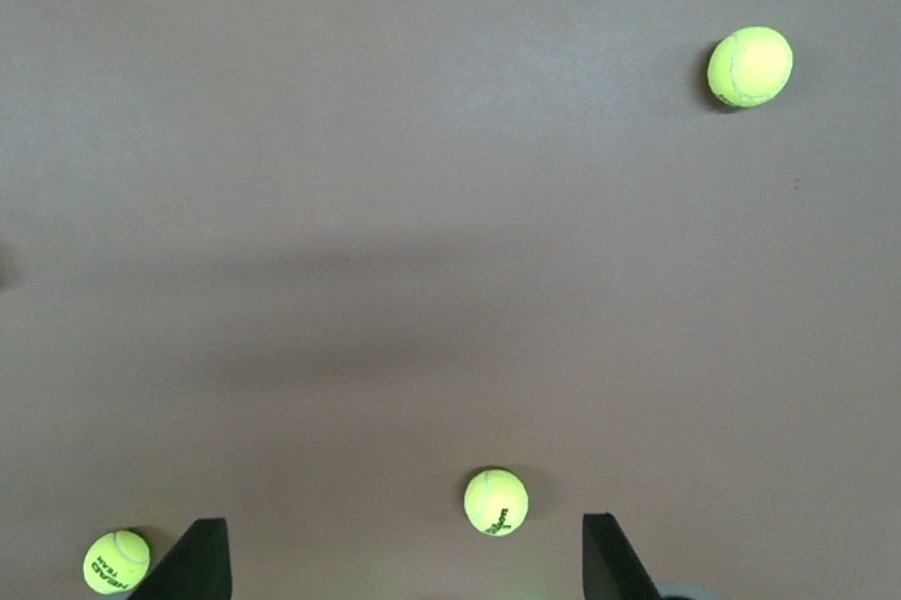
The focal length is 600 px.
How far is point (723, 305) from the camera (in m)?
0.61
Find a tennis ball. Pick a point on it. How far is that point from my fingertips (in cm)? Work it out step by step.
Where the fingertips would meet: at (407, 524), depth ≈ 16.4 cm
Tennis ball: at (751, 61), depth ≈ 50.1 cm
Ahead = object depth − fingertip depth = 50.1 − 16.4 = 33.7 cm
Right of the fingertips ≈ 26.7 cm
Down from the fingertips ≈ -26.5 cm
Total distance = √(ahead² + right² + down²) = √(33.7² + 26.7² + (-26.5)²) = 50.5 cm
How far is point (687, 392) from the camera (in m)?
0.63
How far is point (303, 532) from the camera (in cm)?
69.7
